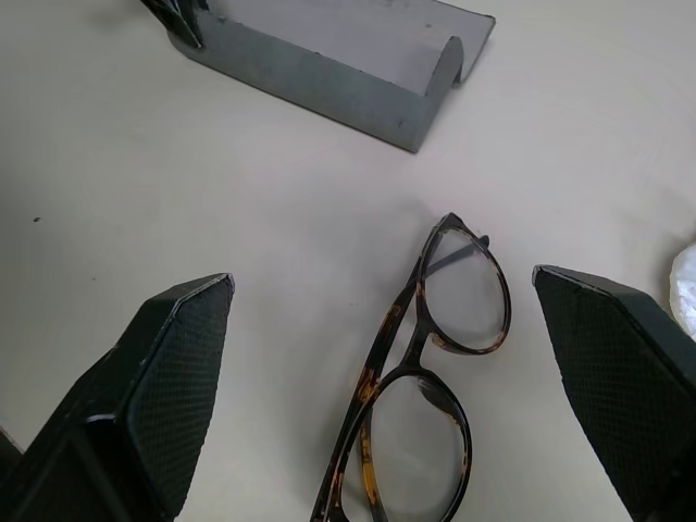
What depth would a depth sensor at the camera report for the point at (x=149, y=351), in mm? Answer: 64 mm
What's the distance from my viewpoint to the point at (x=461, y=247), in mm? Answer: 187 mm
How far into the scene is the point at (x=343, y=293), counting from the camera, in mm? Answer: 175 mm
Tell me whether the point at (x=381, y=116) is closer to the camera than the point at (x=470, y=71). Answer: yes
